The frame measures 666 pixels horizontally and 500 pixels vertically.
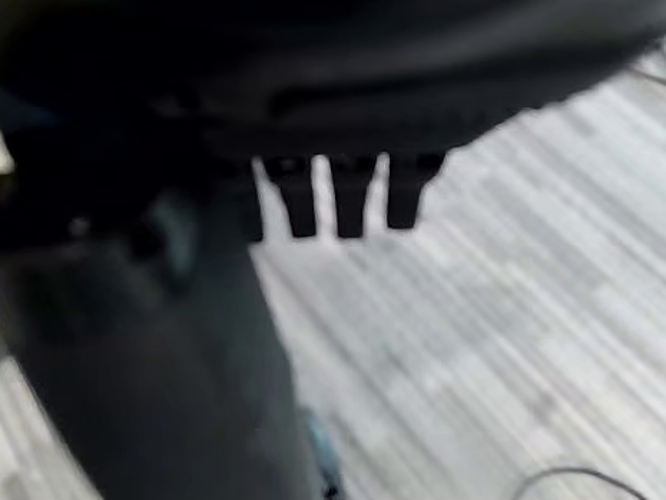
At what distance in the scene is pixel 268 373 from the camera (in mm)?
89

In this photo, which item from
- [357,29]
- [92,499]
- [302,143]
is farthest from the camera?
[92,499]

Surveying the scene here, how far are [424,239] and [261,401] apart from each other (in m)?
0.556

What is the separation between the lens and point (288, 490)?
103mm

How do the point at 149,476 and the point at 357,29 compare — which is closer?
the point at 357,29

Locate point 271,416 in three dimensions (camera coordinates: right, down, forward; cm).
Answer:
(-1.3, 3.5, 9.1)

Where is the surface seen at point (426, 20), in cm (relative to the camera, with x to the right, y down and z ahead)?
(1.0, -2.5, 4.6)

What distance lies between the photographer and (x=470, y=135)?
0.066m

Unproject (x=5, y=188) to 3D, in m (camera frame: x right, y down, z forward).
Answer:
(-0.047, -0.009, 0.063)

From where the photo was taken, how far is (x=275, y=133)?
6.5 centimetres

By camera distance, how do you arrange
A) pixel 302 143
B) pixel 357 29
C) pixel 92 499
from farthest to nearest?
pixel 92 499 → pixel 302 143 → pixel 357 29

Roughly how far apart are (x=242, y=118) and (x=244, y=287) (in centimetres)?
3.3

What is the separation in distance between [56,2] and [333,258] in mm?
577

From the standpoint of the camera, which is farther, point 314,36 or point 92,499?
point 92,499

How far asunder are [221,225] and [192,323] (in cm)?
1.7

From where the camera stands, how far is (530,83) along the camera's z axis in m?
0.054

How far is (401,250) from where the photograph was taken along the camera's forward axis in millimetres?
619

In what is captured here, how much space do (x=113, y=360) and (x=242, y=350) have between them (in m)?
0.022

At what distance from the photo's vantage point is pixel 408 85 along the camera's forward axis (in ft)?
0.178

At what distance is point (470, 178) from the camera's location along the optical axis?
64.9 centimetres

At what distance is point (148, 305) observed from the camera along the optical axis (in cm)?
6.4

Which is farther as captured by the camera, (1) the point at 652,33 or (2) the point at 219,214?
(2) the point at 219,214
